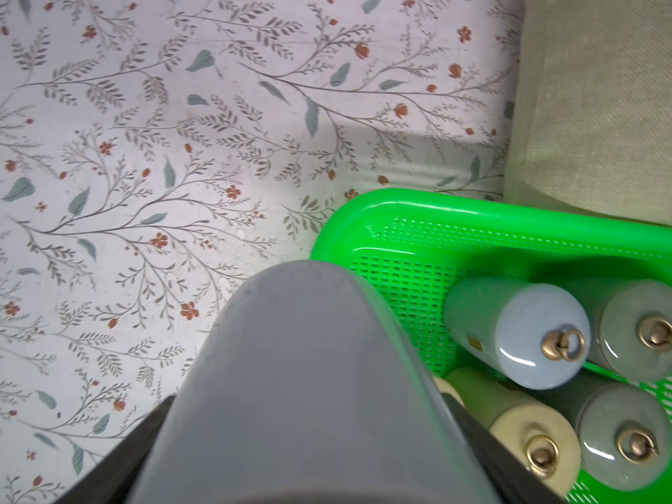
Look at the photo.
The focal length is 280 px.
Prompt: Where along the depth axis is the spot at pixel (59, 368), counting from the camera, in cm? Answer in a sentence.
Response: The range from the camera to the spot at pixel (59, 368) is 26.9 cm.

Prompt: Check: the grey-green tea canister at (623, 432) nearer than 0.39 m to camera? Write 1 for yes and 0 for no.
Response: 1

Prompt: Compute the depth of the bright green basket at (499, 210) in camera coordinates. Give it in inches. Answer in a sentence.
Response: From the viewpoint of this photo, the bright green basket at (499, 210) is 8.7 in away.

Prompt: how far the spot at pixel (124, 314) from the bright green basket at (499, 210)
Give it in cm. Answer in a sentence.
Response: The spot at pixel (124, 314) and the bright green basket at (499, 210) are 35.7 cm apart.

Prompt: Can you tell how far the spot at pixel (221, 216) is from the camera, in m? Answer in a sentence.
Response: The z-distance from the camera to the spot at pixel (221, 216) is 0.289 m.

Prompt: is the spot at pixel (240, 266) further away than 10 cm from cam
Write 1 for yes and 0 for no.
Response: 1

